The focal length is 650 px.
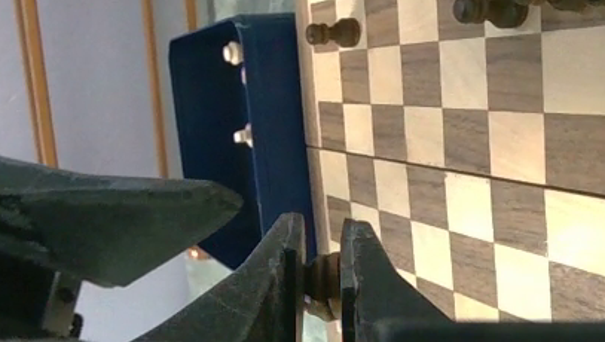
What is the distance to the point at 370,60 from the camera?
33.9 cm

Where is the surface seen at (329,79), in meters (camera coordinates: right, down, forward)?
(0.017, -0.055, 0.384)

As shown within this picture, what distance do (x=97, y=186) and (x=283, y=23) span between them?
0.258 meters

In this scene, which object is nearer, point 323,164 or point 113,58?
point 323,164

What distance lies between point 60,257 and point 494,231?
16.9 cm

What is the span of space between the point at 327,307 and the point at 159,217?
0.214 ft

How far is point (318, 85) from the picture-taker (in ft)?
1.299

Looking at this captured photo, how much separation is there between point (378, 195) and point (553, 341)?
1.048 ft

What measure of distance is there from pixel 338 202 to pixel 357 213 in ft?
0.081

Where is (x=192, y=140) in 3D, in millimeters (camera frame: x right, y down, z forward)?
(-96, -27, 582)

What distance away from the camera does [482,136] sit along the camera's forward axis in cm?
26.9

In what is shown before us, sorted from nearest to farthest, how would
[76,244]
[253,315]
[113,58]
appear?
1. [253,315]
2. [76,244]
3. [113,58]

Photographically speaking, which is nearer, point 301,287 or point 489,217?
point 301,287

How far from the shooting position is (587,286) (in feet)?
0.753

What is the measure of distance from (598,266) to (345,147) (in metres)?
0.181

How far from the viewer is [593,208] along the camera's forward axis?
22.1 cm

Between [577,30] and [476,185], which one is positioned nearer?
[577,30]

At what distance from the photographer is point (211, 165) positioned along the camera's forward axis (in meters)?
0.593

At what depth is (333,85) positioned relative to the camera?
1.246ft

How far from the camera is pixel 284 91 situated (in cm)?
41.8

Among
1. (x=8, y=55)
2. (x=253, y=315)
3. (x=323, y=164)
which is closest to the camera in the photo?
(x=253, y=315)

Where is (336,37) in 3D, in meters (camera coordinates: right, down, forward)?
(0.019, -0.072, 0.349)

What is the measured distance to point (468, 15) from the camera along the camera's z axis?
0.229m
